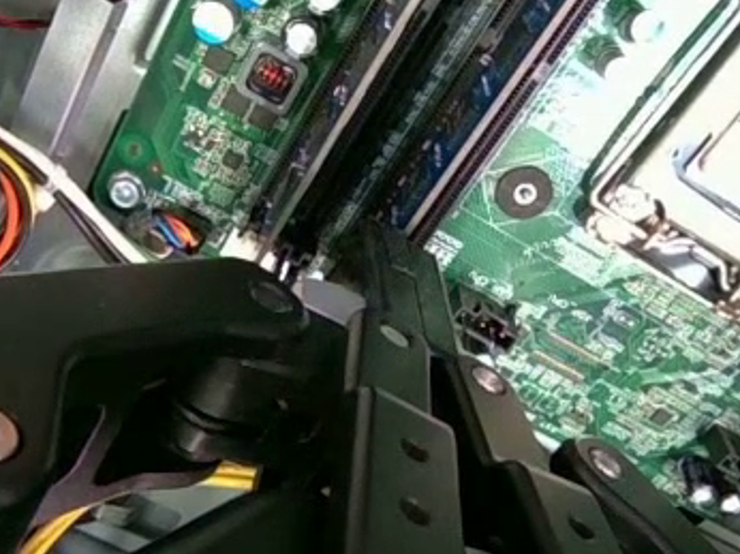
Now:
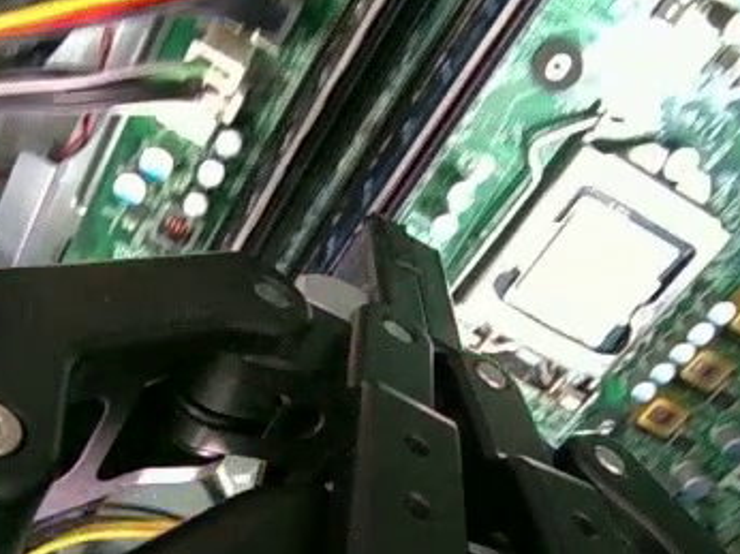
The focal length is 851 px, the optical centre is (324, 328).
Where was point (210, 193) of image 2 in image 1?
[322, 24]
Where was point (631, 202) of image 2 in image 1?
out of view
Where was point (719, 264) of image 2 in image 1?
out of view
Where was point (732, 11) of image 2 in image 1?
out of view
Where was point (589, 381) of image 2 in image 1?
out of view
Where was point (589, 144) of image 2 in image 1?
out of view
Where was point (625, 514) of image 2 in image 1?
on the gripper
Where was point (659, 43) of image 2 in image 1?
out of view
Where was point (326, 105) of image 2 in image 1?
out of view
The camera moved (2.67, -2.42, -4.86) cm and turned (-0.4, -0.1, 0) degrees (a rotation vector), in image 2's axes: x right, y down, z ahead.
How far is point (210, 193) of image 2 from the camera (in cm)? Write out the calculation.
Same point in image 1: (322, 24)
Lens distortion: small
Without the rotation = (322, 24) rotated by (0.4, 0.1, 0) degrees = (323, 17)
Shift in y = 17 − 193 = -176 px
Pixels from centre = 17 − 328 = -311 px
Depth = (focal length × move down − pixels from centre × move ahead) / shift = (851 × (-2.42) − (-311) × (-4.86)) / (-176) = (-2059.42 − 1511.46) / (-176) = -3570.88 / (-176) = 20.3 cm
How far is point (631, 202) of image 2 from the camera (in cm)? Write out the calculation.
Same point in image 1: out of view, so can't triangulate
Depth ≈ 20.3 cm
